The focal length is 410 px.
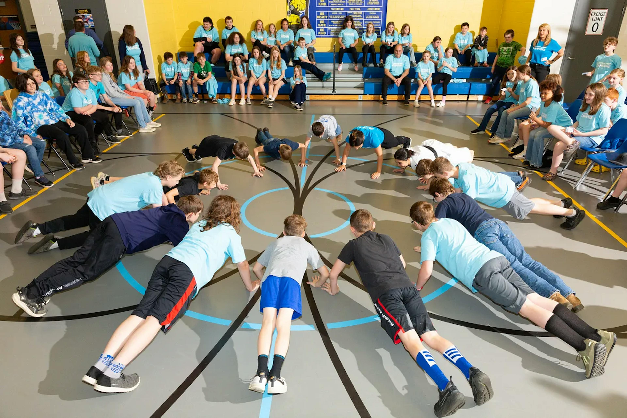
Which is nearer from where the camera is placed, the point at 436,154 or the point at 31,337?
the point at 31,337

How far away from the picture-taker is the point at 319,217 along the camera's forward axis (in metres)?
5.26

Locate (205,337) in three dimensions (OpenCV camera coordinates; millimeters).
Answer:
(-916, 1089, 3469)

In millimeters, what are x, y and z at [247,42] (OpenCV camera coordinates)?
(-1974, -5001, 12234)

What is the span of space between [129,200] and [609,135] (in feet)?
21.7

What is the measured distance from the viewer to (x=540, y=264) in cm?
378

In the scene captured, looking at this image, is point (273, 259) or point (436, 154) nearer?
point (273, 259)

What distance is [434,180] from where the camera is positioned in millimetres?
4504

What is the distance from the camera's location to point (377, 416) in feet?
9.30

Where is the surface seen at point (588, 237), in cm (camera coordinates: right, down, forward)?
(327, 34, 485)

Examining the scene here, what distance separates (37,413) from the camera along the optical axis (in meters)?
2.84

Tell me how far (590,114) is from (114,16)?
10.9 meters

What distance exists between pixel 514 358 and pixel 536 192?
136 inches

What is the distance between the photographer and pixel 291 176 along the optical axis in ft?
21.2

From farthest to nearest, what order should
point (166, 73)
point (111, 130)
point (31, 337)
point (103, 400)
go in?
point (166, 73)
point (111, 130)
point (31, 337)
point (103, 400)

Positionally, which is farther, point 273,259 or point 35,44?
point 35,44

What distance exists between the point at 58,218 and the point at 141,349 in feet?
8.39

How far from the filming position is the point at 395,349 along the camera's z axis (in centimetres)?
339

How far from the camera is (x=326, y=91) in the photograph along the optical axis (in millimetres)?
11094

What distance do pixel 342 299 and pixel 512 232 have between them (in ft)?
6.01

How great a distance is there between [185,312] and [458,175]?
3320 millimetres

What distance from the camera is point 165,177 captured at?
4.41m

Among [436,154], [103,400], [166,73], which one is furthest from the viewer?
[166,73]
